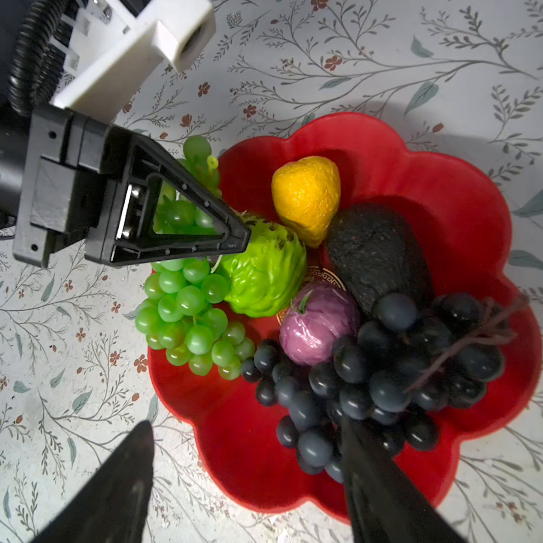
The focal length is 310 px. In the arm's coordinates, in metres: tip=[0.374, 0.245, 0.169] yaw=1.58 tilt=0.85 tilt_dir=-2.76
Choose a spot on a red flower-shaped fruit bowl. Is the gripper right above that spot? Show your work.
Red flower-shaped fruit bowl: pixel (450, 202)
Spot straight below the gripper: (305, 406)
Offset right in the image ≈ 0.095 m
Offset up in the image ≈ 0.113 m
Image right, in the arm's axes = (cos(yaw), sin(yaw)) = (cos(1.58), sin(1.58)) = (-0.009, 1.000)
Image up, in the arm's axes = (-sin(yaw), cos(yaw)) = (-1.000, -0.009)
Move = offset right * image right + offset up * image up = 0.095 * (-0.009, 1.000) + 0.113 * (-1.000, -0.009) = (-0.114, 0.094) m
Goal = tip + move = (0.374, 0.245) + (-0.114, 0.094) = (0.260, 0.339) m
Distance to move = sqrt((-0.114)^2 + 0.094^2) = 0.148 m
Lined up (within 0.02 m)? 0.148 >= 0.02, so no
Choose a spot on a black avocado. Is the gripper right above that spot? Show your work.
Black avocado: pixel (372, 245)
Spot straight below the gripper: (305, 406)
Offset right in the image ≈ 0.045 m
Offset up in the image ≈ 0.088 m
Image right, in the arm's axes = (cos(yaw), sin(yaw)) = (cos(1.58), sin(1.58)) = (-0.009, 1.000)
Image up, in the arm's axes = (-sin(yaw), cos(yaw)) = (-1.000, -0.009)
Move = offset right * image right + offset up * image up = 0.045 * (-0.009, 1.000) + 0.088 * (-1.000, -0.009) = (-0.088, 0.044) m
Goal = tip + move = (0.374, 0.245) + (-0.088, 0.044) = (0.286, 0.289) m
Distance to move = sqrt((-0.088)^2 + 0.044^2) = 0.098 m
Lined up (within 0.02 m)? 0.098 >= 0.02, so no
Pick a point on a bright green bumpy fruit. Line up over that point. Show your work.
Bright green bumpy fruit: pixel (263, 272)
Spot straight below the gripper: (305, 406)
Offset right in the image ≈ -0.025 m
Offset up in the image ≈ 0.077 m
Image right, in the arm's axes = (cos(yaw), sin(yaw)) = (cos(1.58), sin(1.58)) = (-0.009, 1.000)
Image up, in the arm's axes = (-sin(yaw), cos(yaw)) = (-1.000, -0.009)
Move = offset right * image right + offset up * image up = -0.025 * (-0.009, 1.000) + 0.077 * (-1.000, -0.009) = (-0.077, -0.026) m
Goal = tip + move = (0.374, 0.245) + (-0.077, -0.026) = (0.297, 0.219) m
Distance to move = sqrt((-0.077)^2 + (-0.026)^2) = 0.081 m
Lined up before the move (within 0.02 m)? 0.081 >= 0.02, so no
